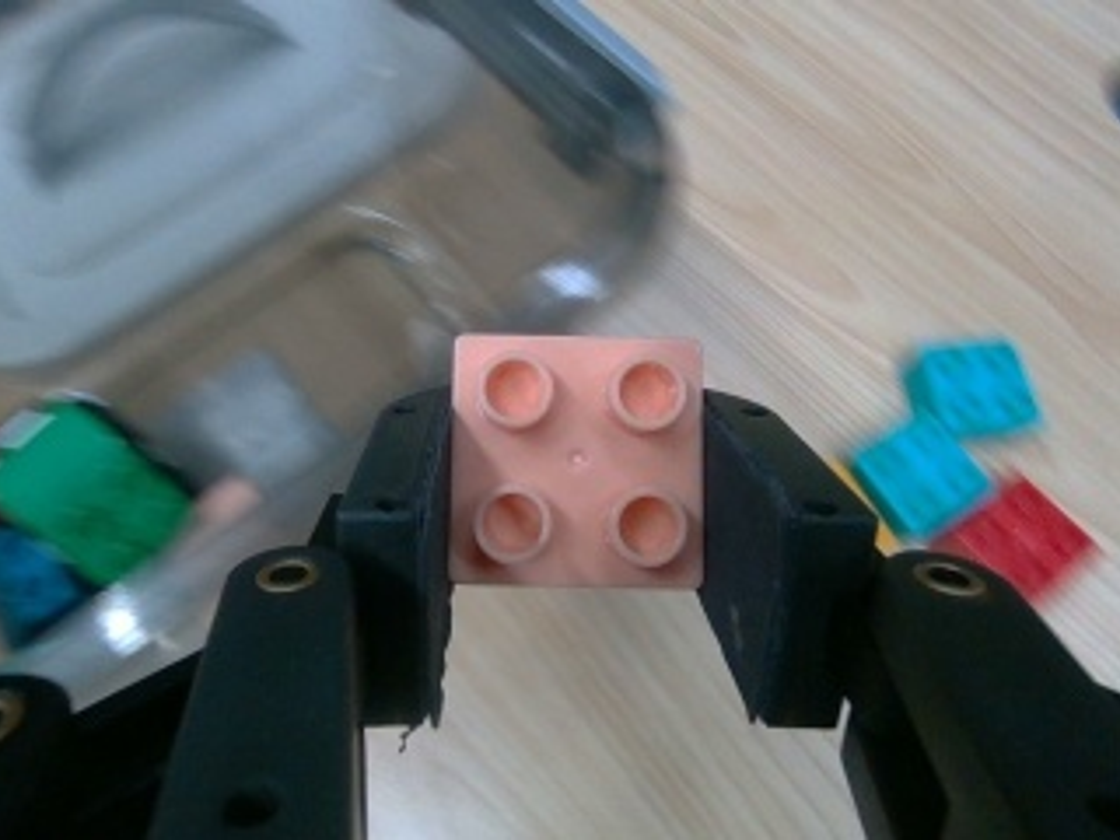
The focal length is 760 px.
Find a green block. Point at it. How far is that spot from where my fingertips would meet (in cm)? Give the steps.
Where the fingertips would meet: pixel (556, 463), depth ≈ 11.2 cm
Green block: pixel (68, 481), depth ≈ 22.1 cm
Forward = object depth - fingertip depth = 22.1 - 11.2 = 10.9 cm
Right of the fingertips ≈ -13.4 cm
Down from the fingertips ≈ 1.2 cm
Distance = √(forward² + right² + down²) = √(10.9² + (-13.4)² + 1.2²) = 17.3 cm
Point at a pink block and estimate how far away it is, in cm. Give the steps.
Pixel: (575, 428)
Edges: (575, 337), (575, 586)
Span in pixels = 586 - 337 = 249 px
Actual span ≈ 3.4 cm
Distance from the camera = focal length · actual span / span in pixels = 760 · 3.4 / 249 = 10.4 cm
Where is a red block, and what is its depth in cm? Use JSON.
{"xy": [1020, 533], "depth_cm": 23.2}
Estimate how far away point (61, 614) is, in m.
0.23
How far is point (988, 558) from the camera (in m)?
0.23
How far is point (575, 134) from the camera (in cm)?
17.4
